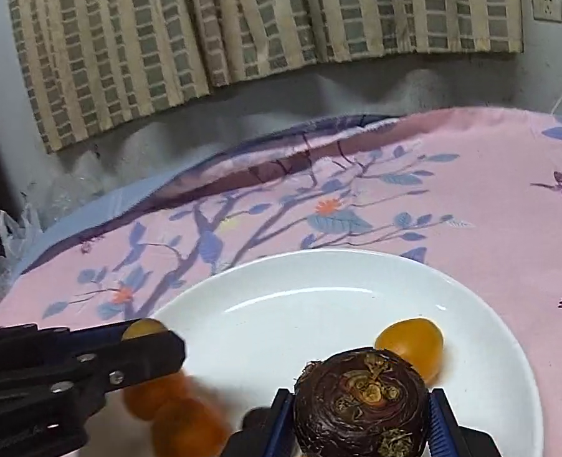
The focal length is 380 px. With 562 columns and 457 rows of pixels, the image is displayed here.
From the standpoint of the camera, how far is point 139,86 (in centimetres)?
93.4

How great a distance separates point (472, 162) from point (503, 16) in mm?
537

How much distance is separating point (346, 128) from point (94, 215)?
37.5cm

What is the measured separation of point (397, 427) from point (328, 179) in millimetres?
398

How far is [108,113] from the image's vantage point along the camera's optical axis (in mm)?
1073

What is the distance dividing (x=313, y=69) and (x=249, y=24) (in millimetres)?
213

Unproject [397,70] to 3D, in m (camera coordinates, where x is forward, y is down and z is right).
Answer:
(0.914, -0.423, 0.279)

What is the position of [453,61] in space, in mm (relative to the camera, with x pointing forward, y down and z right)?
(863, -456, 414)

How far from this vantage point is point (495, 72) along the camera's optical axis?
0.84 meters

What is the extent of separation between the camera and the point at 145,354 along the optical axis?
0.466 ft

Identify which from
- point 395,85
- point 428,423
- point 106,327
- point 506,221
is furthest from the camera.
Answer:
point 395,85

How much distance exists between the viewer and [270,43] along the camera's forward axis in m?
0.85

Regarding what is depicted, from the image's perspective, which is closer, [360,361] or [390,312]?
[360,361]

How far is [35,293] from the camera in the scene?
0.44 m

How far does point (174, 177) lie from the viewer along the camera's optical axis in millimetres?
494

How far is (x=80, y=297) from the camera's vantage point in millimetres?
395

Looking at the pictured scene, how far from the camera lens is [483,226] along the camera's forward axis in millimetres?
305

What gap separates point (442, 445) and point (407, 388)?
0.02m

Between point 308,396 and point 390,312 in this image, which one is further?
point 390,312

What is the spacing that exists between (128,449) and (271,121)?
96.3 cm

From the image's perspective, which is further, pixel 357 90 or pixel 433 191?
pixel 357 90

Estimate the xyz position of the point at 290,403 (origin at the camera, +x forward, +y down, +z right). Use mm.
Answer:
(105, 51, 1)

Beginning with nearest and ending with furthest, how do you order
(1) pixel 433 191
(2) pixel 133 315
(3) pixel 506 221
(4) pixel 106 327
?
(4) pixel 106 327
(3) pixel 506 221
(2) pixel 133 315
(1) pixel 433 191
